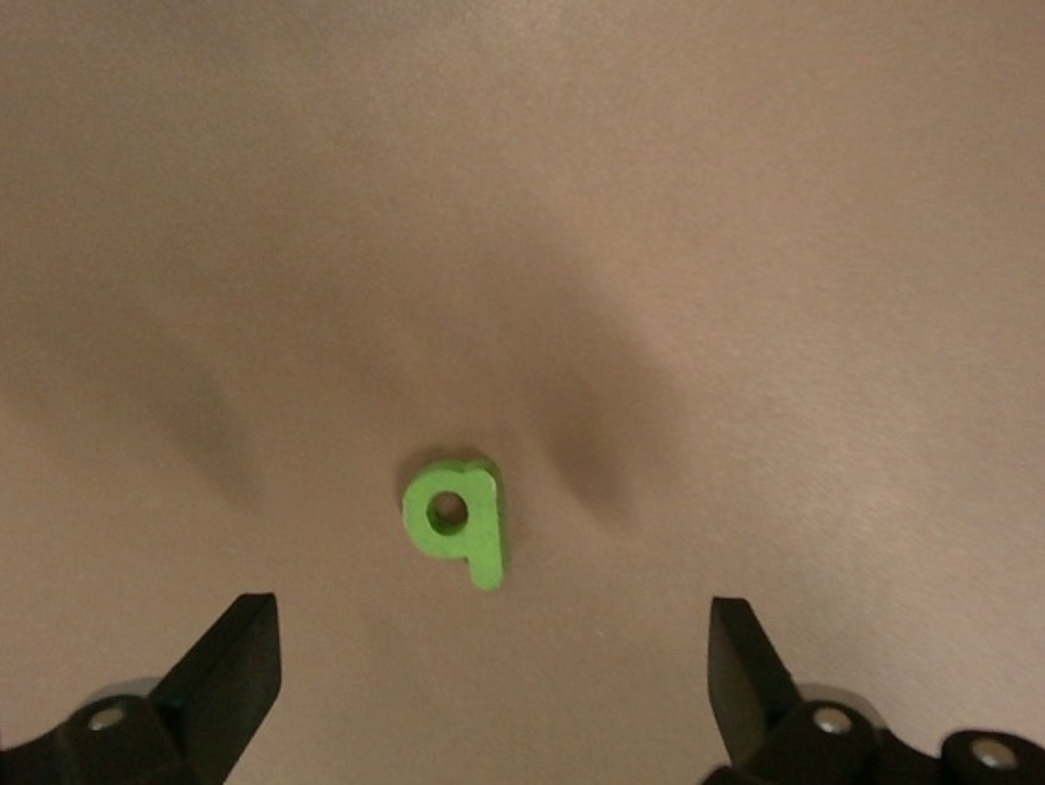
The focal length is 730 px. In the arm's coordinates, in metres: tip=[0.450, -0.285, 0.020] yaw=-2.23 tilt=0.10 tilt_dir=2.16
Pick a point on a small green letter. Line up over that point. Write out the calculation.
Small green letter: at (472, 534)
Spot straight below the gripper: (502, 590)
Offset right in the image: about -0.007 m
Offset up in the image: about 0.016 m
Image right, in the arm's axes = (cos(yaw), sin(yaw)) = (cos(-2.23), sin(-2.23)) = (-0.612, -0.790)
Image up, in the arm's axes = (-sin(yaw), cos(yaw)) = (0.790, -0.612)
Move = offset right * image right + offset up * image up = -0.007 * (-0.612, -0.790) + 0.016 * (0.790, -0.612) = (0.017, -0.004) m
New position = tip + move = (0.450, -0.285) + (0.017, -0.004) = (0.467, -0.289) m
Length of the move = sqrt(0.017^2 + (-0.004)^2) = 0.017 m
Lined up before moving (within 0.02 m)? 0.017 < 0.02, so yes
